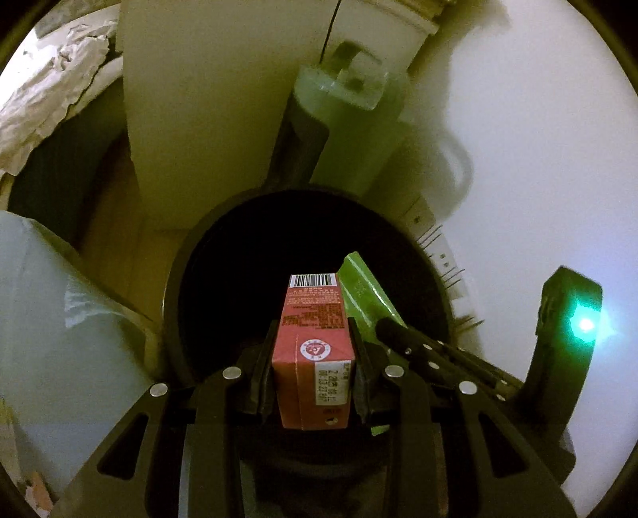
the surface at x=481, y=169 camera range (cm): 28.6
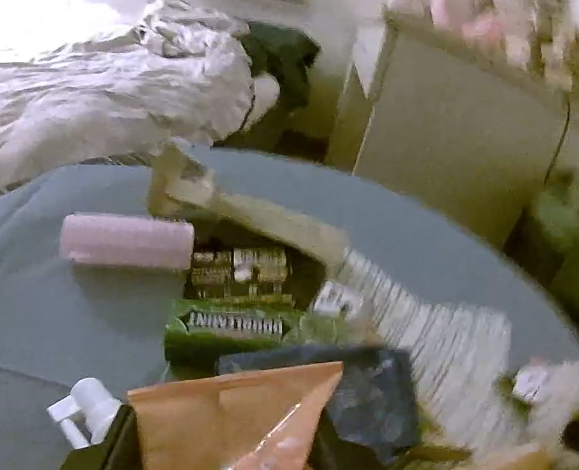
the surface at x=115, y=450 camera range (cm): 7.6
